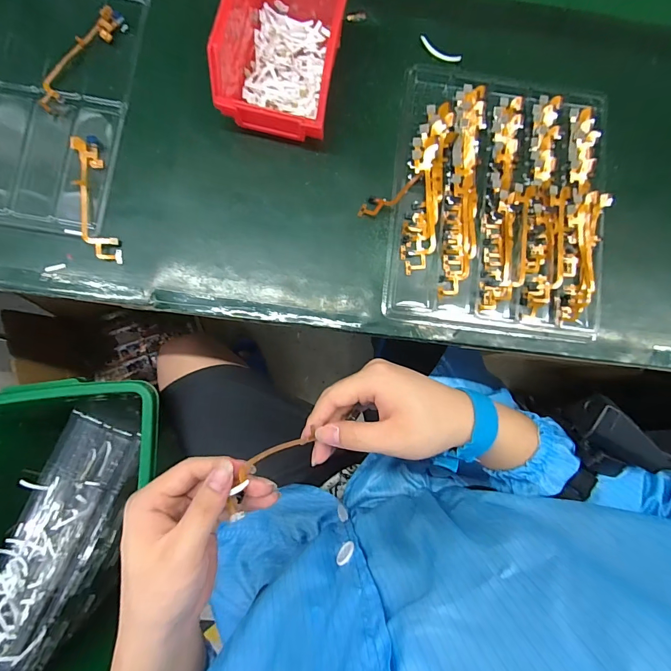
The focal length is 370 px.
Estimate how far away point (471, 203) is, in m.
0.376
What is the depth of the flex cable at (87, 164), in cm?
35.6
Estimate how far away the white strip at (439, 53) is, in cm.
39.6
